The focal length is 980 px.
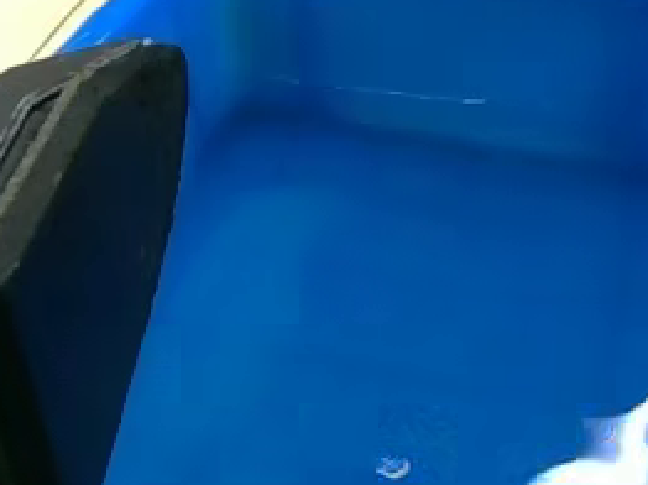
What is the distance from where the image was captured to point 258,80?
330 millimetres

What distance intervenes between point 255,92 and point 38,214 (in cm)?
27.2

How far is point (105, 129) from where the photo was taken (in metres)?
0.074

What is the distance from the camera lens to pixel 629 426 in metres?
0.231

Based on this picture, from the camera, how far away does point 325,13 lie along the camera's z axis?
0.308 meters

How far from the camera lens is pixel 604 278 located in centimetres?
26.9

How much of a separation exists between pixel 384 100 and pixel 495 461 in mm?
134

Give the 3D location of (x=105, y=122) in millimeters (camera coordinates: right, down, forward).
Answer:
(-16, -9, 74)

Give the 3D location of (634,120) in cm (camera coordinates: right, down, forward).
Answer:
(9.6, -3.8, 29.1)

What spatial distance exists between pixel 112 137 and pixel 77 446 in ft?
0.073

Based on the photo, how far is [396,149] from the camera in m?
0.319

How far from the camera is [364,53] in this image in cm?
31.2

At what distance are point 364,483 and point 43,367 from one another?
0.567 ft

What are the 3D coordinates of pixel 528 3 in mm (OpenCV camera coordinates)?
(61, -72, 282)

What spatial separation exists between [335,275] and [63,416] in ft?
0.692

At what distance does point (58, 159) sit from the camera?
6.8cm

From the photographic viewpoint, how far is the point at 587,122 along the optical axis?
11.71 inches
